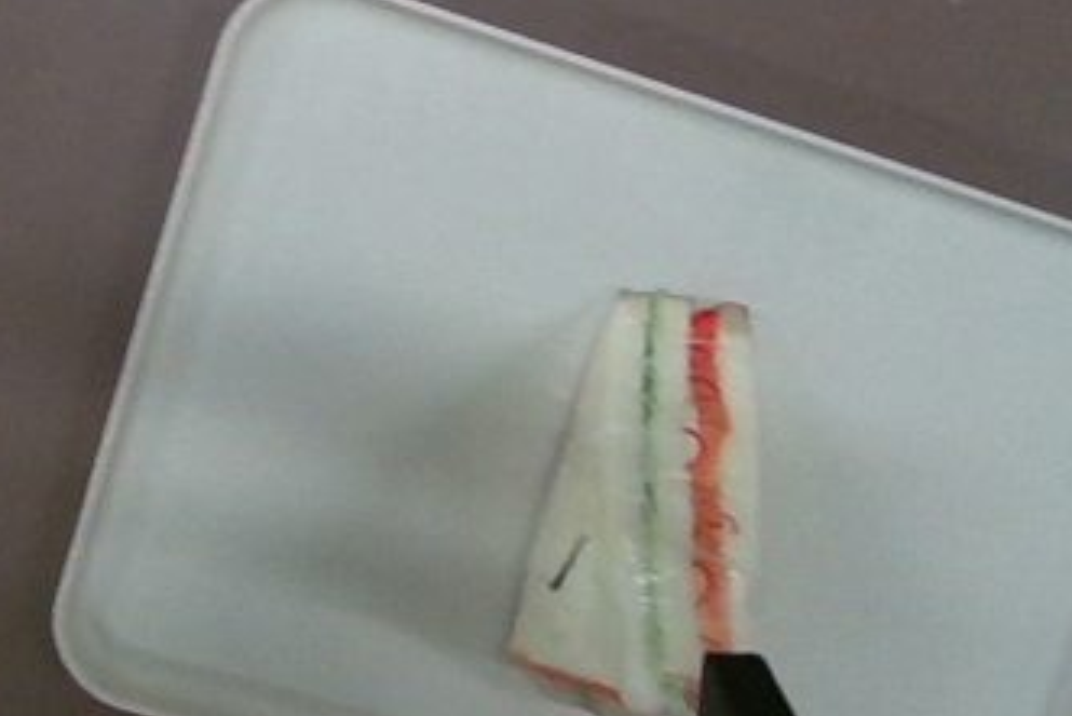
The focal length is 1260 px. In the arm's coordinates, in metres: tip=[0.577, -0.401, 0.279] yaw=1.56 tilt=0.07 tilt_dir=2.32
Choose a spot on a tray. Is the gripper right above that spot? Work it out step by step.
Tray: pixel (331, 315)
Going straight down, the gripper lands at: (353, 324)
Error right in the image: about -0.007 m
Error up in the image: about 0.004 m
Image right, in the arm's axes = (cos(yaw), sin(yaw)) = (cos(1.56), sin(1.56)) = (0.011, 1.000)
Image up, in the arm's axes = (-sin(yaw), cos(yaw)) = (-1.000, 0.011)
Move = error right * image right + error up * image up = -0.007 * (0.011, 1.000) + 0.004 * (-1.000, 0.011) = (-0.004, -0.007) m
Target = tip + move = (0.577, -0.401) + (-0.004, -0.007) = (0.573, -0.408) m
Length of the move = sqrt((-0.004)^2 + (-0.007)^2) = 0.008 m
Lined up (within 0.02 m)? 0.008 < 0.02, so yes
